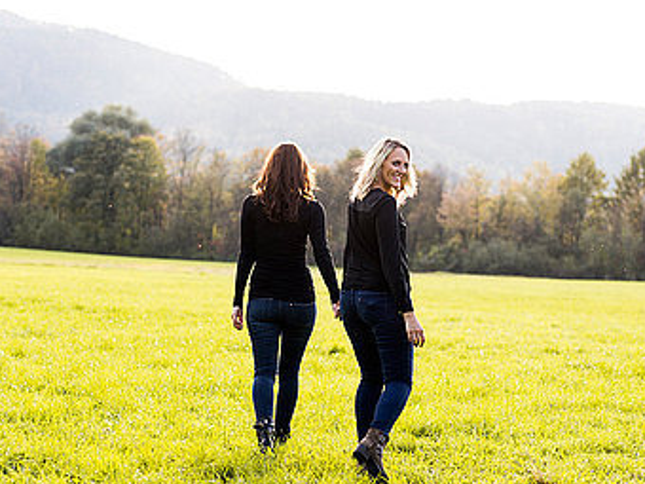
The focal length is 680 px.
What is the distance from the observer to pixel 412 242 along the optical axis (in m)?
75.0

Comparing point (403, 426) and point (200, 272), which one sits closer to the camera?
point (403, 426)

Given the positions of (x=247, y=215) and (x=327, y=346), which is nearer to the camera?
(x=247, y=215)

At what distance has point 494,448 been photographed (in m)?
6.16

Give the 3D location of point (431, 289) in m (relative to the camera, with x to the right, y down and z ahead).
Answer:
(6.00, 2.61, 36.79)

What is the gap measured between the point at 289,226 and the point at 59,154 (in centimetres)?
8059

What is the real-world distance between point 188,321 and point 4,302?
501 cm

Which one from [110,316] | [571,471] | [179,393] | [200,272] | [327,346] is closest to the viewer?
[571,471]

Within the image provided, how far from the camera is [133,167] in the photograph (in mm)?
76440

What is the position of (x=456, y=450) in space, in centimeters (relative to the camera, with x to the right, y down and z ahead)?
(123, 193, 610)

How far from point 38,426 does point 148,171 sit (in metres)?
72.8

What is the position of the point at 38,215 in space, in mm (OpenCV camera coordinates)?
(-30338, -2752, 77847)

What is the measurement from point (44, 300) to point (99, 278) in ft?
49.9

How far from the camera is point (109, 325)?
46.1 ft

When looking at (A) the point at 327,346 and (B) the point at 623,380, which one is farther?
(A) the point at 327,346

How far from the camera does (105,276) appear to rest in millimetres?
34984

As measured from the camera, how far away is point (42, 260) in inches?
1976

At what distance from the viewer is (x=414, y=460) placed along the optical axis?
232 inches

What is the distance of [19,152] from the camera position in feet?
274

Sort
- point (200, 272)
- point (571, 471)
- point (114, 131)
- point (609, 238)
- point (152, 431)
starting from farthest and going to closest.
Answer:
point (114, 131)
point (609, 238)
point (200, 272)
point (152, 431)
point (571, 471)

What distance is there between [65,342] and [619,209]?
6675 cm

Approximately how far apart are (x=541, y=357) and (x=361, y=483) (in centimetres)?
682

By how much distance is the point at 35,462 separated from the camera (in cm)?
570
